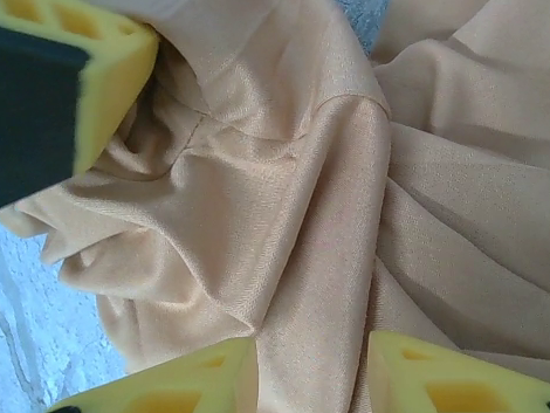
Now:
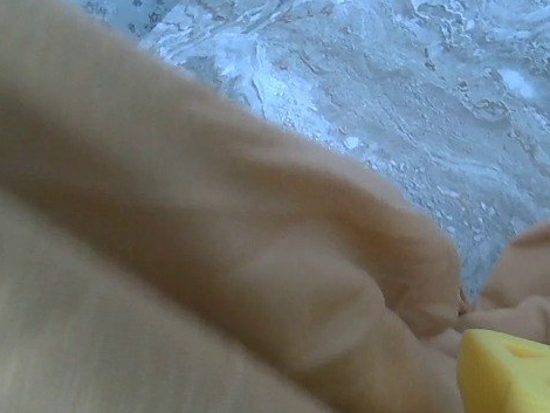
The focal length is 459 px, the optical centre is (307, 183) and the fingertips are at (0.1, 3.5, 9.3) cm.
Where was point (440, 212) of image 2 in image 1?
out of view
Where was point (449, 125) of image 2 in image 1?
out of view
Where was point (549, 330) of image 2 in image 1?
[433, 79]
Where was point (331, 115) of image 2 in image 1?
out of view
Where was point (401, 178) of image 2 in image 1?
out of view
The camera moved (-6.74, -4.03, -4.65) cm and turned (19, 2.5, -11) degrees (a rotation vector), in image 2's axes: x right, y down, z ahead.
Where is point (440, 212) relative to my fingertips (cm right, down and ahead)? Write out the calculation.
Match in image 1: out of view, so can't triangulate
Estimated depth ≈ 26.7 cm
Right of the camera = (x - centre x) × depth / focal length = (440 - 307) × 26.7 / 459 = 7.7 cm
Down from the camera = (y - centre y) × depth / focal length = (212 - 183) × 26.7 / 459 = 1.7 cm
Offset = (right, down, depth) - fingertips = (7.7, 1.7, 26.7) - (0.1, 3.5, 9.3) = (7.6, -1.8, 17.4) cm
Between the fingers? no
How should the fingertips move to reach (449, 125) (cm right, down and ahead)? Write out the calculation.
Match in image 1: out of view, so can't triangulate
Estimated depth ≈ 29.7 cm
Right of the camera = (x - centre x) × depth / focal length = (449 - 307) × 29.7 / 459 = 9.2 cm
Down from the camera = (y - centre y) × depth / focal length = (125 - 183) × 29.7 / 459 = -3.8 cm
Offset = (right, down, depth) - fingertips = (9.2, -3.8, 29.7) - (0.1, 3.5, 9.3) = (9.1, -7.3, 20.4) cm
Between the fingers? no
